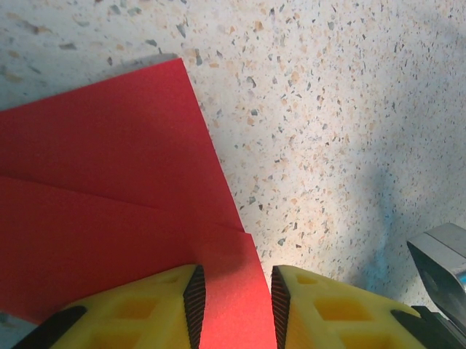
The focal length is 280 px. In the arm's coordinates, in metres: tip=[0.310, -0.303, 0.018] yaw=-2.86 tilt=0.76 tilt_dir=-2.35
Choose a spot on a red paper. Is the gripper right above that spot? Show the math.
Red paper: pixel (125, 138)
Going straight down, the gripper lands at: (223, 270)
Error right in the picture: about -0.032 m
Error up in the picture: about 0.046 m
Picture right, in the arm's axes = (cos(yaw), sin(yaw)) = (cos(-2.86), sin(-2.86)) = (-0.961, -0.278)
Picture up, in the arm's axes = (-sin(yaw), cos(yaw)) = (0.278, -0.961)
Move = error right * picture right + error up * picture up = -0.032 * (-0.961, -0.278) + 0.046 * (0.278, -0.961) = (0.044, -0.035) m
Goal = tip + move = (0.310, -0.303) + (0.044, -0.035) = (0.354, -0.338) m
Distance to move = sqrt(0.044^2 + (-0.035)^2) = 0.056 m
Lined up (within 0.02 m)? 0.056 >= 0.02, so no
